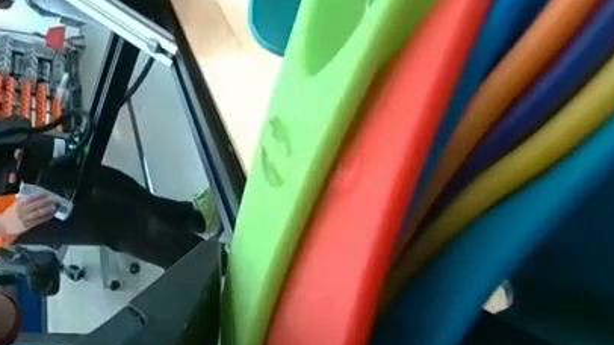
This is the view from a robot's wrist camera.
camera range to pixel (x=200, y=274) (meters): 0.081
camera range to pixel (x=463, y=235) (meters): 0.070
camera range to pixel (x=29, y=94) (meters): 4.413
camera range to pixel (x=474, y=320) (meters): 0.067
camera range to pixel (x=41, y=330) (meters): 2.865
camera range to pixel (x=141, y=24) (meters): 0.401
